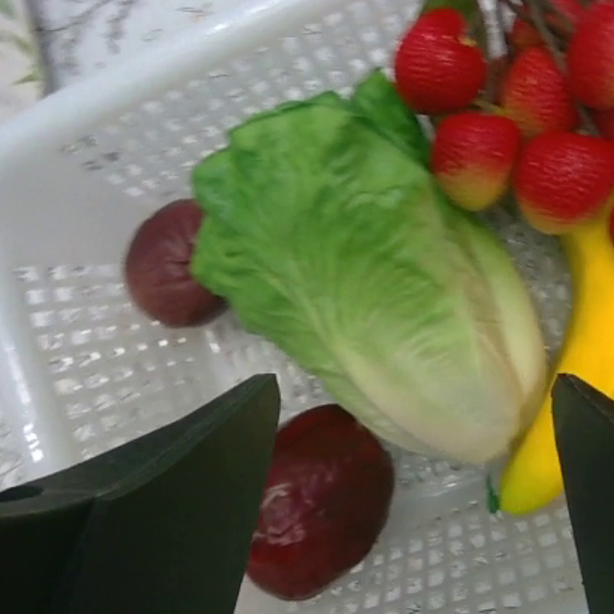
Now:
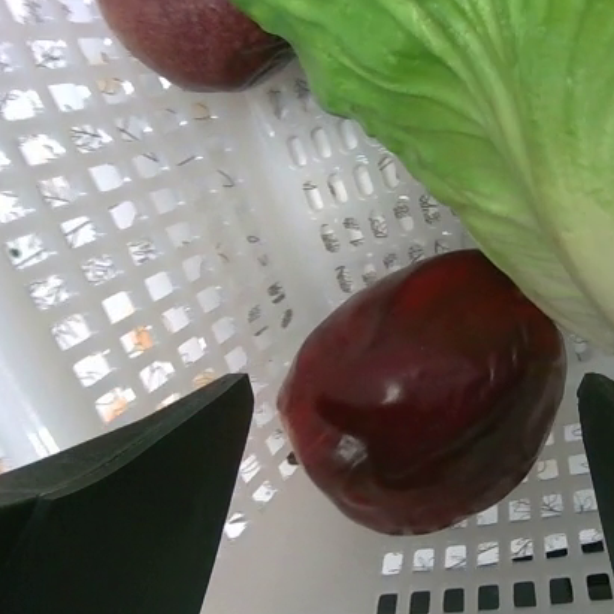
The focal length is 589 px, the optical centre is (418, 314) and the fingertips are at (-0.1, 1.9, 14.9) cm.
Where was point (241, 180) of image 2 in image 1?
[197, 377]
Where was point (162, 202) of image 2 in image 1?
[149, 388]
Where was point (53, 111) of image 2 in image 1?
[96, 339]
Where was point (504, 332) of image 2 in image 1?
[343, 445]
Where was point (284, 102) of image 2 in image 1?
[226, 332]
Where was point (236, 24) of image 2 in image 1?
[196, 294]
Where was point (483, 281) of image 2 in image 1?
[334, 418]
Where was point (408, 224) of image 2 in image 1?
[303, 400]
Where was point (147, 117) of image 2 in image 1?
[145, 341]
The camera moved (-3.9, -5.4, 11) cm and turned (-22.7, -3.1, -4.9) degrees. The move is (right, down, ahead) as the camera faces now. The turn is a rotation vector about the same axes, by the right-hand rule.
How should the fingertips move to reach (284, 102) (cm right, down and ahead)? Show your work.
Match in image 1: (226, 332)
Lens distortion: small
With the camera's turn undone = (226, 332) rotated by (22.7, 3.1, 4.9) degrees = (258, 74)
Parallax in y = 74 - 102 = -28 px
Pixels from centre = 74 - 314 = -240 px
Depth = (focal length * move down - pixels from centre * move ahead) / parallax = (589 * (-5.4) - (-240) * 11) / (-28) = (-3180.6 - (-2640)) / (-28) = -540.6 / (-28) = 19.3 cm
Right of the camera = (x - centre x) * depth / focal length = (284 - 418) * 19.3 / 589 = -4.4 cm
Down from the camera = (y - centre y) * depth / focal length = (102 - 314) * 19.3 / 589 = -6.9 cm
From the fingertips = (right, down, depth) - fingertips = (-4.4, -6.9, 19.3) - (-0.1, 1.9, 14.9) = (-4.3, -8.8, 4.4) cm
Between the fingers? no
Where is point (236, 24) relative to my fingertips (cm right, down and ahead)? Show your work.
Match in image 1: (196, 294)
Lens distortion: small, but the shift is too small to rely on once the turn is undone
Depth by eye ≈ 13.9 cm
Right of the camera = (x - centre x) * depth / focal length = (236 - 418) * 13.9 / 589 = -4.3 cm
Down from the camera = (y - centre y) * depth / focal length = (24 - 314) * 13.9 / 589 = -6.8 cm
From the fingertips = (right, down, depth) - fingertips = (-4.3, -6.8, 13.9) - (-0.1, 1.9, 14.9) = (-4.2, -8.7, -1.0) cm
Between the fingers? no
